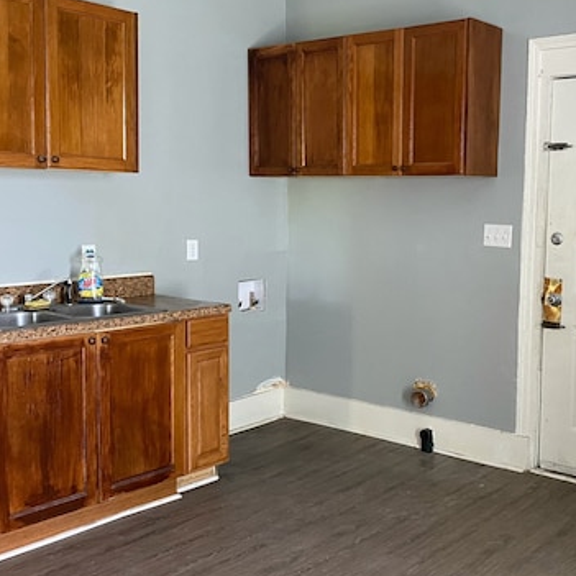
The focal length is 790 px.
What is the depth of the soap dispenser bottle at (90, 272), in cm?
368.6
